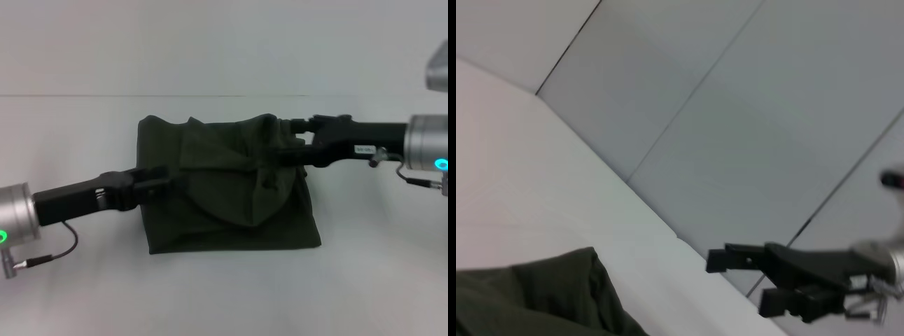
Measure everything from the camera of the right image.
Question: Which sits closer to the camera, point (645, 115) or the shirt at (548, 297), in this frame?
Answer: The shirt at (548, 297)

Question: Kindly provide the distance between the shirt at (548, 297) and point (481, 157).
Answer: 33.7 centimeters

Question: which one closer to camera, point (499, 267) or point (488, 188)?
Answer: Point (499, 267)

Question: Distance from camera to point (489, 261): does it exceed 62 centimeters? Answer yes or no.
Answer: No

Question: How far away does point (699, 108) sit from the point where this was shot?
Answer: 95.5 centimeters

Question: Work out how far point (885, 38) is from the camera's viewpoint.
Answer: 81.6 centimeters

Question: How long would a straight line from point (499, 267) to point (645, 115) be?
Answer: 66.4 centimeters

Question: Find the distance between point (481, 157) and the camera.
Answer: 60.5 centimeters

